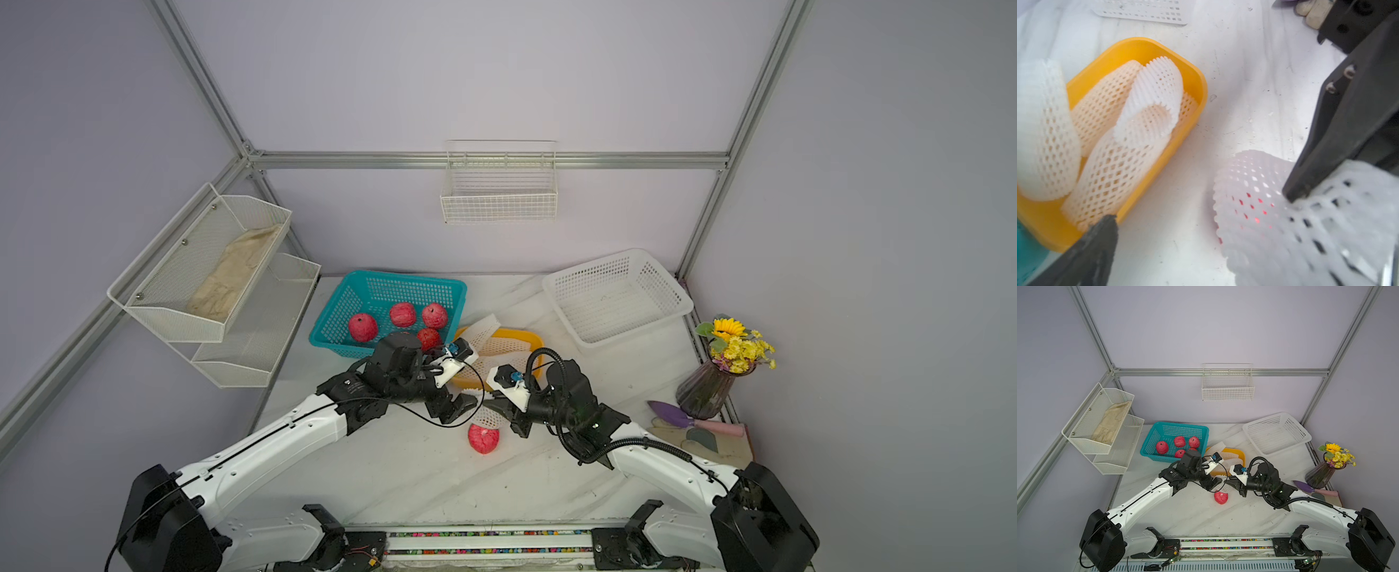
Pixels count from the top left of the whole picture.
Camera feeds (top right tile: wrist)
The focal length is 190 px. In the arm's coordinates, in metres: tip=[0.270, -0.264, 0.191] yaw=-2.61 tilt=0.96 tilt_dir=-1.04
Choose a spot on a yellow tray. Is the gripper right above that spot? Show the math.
Yellow tray: at (1202, 87)
Where the gripper would land: (1205, 226)
Offset right in the picture ≈ -0.003 m
Offset up in the picture ≈ 0.154 m
Picture right, in the arm's axes = (cos(yaw), sin(yaw)) = (cos(-2.61), sin(-2.61)) = (-0.862, -0.507)
Picture up, in the arm's axes = (-sin(yaw), cos(yaw)) = (0.507, -0.862)
Move = offset right × picture right + offset up × picture up = -0.003 × (-0.862, -0.507) + 0.154 × (0.507, -0.862) = (0.081, -0.131) m
Goal = tip + move = (0.270, -0.264) + (0.081, -0.131) = (0.351, -0.395) m
Length of the move = √(0.081² + (-0.131)²) = 0.154 m
Lined up (within 0.02 m)? 0.154 ≥ 0.02, so no
